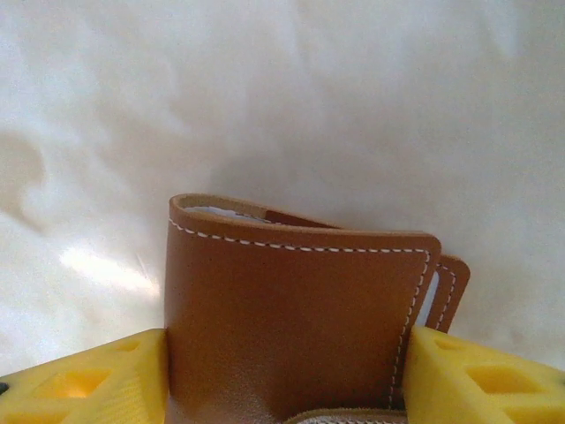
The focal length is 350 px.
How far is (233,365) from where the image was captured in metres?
0.082

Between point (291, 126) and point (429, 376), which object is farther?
point (291, 126)

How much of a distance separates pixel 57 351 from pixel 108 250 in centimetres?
4.1

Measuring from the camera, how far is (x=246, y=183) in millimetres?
96

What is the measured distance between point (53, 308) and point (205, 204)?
2.45 inches

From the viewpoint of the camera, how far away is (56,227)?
101 mm

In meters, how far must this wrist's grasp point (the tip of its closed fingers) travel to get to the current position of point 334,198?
0.042

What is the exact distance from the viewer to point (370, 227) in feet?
0.319

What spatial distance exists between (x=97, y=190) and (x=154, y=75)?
36 mm

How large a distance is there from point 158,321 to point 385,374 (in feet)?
0.222

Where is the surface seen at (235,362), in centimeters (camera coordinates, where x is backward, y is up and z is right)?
(-8.1, -3.4, -1.1)

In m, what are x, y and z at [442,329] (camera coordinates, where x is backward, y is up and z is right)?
(-0.096, -0.032, 0.045)

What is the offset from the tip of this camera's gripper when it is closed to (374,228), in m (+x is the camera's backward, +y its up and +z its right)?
(-0.004, 0.032, 0.025)

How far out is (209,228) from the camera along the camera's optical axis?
0.074 metres

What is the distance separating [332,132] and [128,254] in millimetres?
68

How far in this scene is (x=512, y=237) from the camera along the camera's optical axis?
0.097 metres

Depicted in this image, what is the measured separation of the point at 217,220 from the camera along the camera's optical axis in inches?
2.93

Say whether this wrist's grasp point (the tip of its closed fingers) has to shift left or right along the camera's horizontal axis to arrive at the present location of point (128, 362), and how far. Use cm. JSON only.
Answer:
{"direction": "left", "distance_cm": 3.2}

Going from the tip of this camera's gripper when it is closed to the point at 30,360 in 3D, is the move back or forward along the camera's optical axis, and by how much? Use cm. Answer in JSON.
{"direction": "forward", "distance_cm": 1.9}

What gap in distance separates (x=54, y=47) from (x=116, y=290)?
0.069 metres

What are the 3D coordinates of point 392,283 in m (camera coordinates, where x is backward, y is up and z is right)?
(-0.079, -0.016, 0.025)

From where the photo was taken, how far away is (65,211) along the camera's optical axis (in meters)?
0.100

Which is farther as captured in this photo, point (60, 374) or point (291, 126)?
point (291, 126)

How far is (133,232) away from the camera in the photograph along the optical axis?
0.100 metres

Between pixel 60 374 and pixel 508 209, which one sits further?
pixel 508 209
